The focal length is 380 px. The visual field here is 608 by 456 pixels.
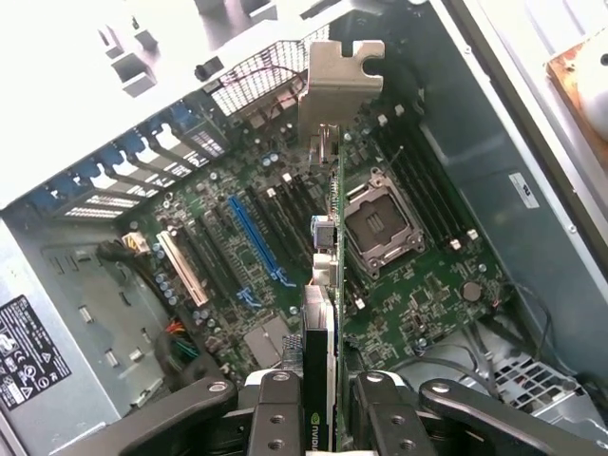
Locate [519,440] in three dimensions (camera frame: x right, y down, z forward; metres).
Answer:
(0.046, 0.044, 0.079)

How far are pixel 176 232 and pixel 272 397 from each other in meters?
0.321

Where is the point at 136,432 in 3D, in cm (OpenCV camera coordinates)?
(-3.5, 4.2, 7.8)

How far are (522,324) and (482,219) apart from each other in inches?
5.17

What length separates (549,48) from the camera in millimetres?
425

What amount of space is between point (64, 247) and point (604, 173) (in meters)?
0.555

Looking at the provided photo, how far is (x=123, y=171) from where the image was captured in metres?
0.294

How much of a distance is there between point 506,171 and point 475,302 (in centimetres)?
16.1

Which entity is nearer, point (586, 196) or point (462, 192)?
point (462, 192)

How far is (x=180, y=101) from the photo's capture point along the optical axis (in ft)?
0.898

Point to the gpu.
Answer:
[330, 286]

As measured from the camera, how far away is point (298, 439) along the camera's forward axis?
7.6 cm

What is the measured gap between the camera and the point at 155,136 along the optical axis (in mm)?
288

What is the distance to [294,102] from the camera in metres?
0.367

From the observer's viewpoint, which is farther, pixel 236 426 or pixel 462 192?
pixel 462 192

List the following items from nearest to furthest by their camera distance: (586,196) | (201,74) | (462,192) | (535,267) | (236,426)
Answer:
(236,426), (201,74), (535,267), (462,192), (586,196)

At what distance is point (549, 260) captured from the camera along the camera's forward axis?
0.296 m

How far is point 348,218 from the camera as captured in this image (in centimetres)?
39.2
